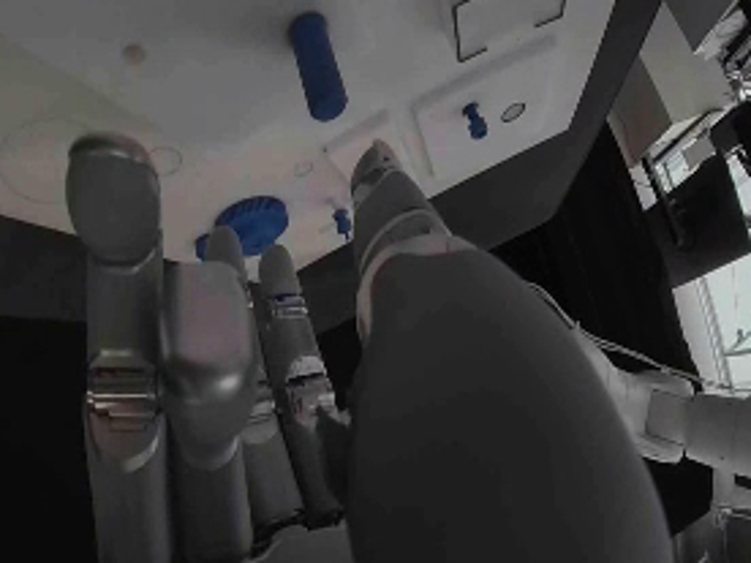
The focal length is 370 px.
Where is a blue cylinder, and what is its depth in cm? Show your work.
Location: (325, 91)
Edges: (304, 13), (332, 119)
Size in the image = √((332 - 304)² + (119 - 13)²) = 110 px
Actual size ≈ 4.2 cm
Distance from the camera = focal length × actual size / size in the image = 370 × 4.2 / 110 = 14.1 cm
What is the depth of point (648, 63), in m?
1.07
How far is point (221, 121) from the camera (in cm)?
16.9
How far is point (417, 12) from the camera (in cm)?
16.9
